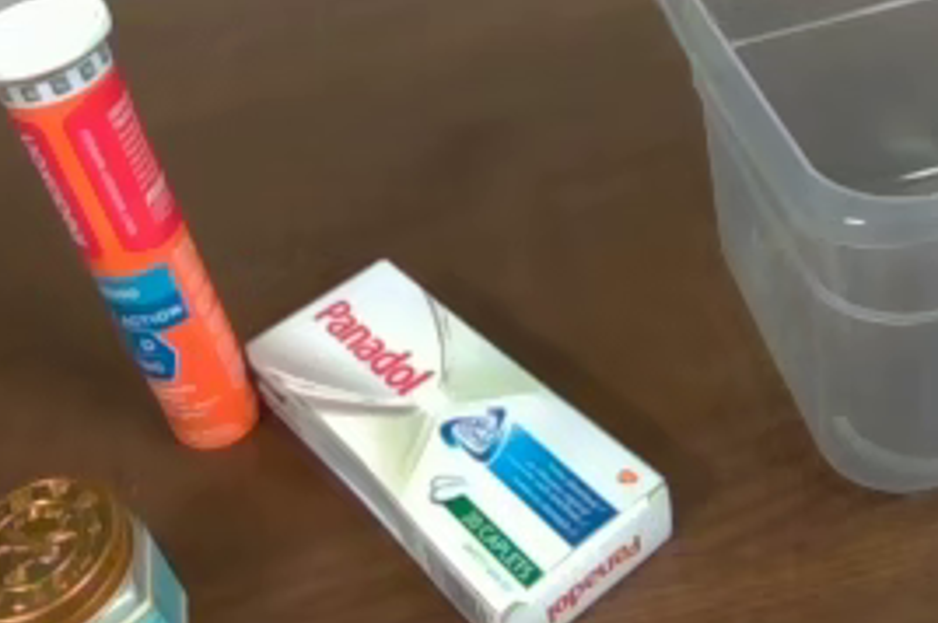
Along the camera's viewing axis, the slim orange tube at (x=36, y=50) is 26 centimeters out.
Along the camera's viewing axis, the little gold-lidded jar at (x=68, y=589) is 24 centimeters out.
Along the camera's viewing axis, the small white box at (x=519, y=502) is 27 centimeters out.
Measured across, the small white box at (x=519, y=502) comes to 5 centimeters.
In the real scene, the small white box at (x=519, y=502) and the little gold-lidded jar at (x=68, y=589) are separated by 10 centimeters, point to point.
